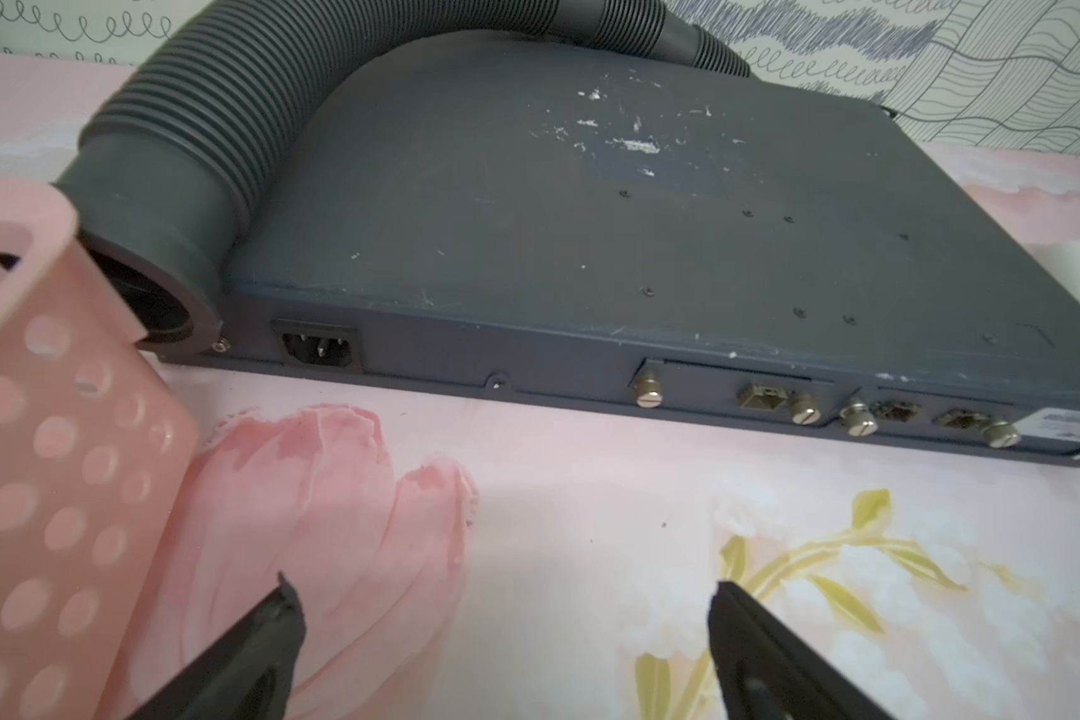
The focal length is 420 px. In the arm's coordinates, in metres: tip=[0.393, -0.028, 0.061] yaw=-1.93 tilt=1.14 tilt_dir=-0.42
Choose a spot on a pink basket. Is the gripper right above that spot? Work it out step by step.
Pink basket: at (50, 428)
Going straight down, the gripper lands at: (487, 642)
Offset right in the picture ≈ -0.098 m
Offset up in the picture ≈ 0.026 m
Picture right, in the arm's axes = (cos(yaw), sin(yaw)) = (cos(-1.93), sin(-1.93)) = (-0.352, -0.936)
Picture up, in the arm's axes = (-sin(yaw), cos(yaw)) = (0.936, -0.352)
Move = offset right × picture right + offset up × picture up = -0.098 × (-0.352, -0.936) + 0.026 × (0.936, -0.352) = (0.059, 0.083) m
Goal = tip + move = (0.393, -0.028) + (0.059, 0.083) = (0.452, 0.055) m
Length of the move = √(0.059² + 0.083²) = 0.102 m
Lined up (within 0.02 m)? 0.102 ≥ 0.02, so no
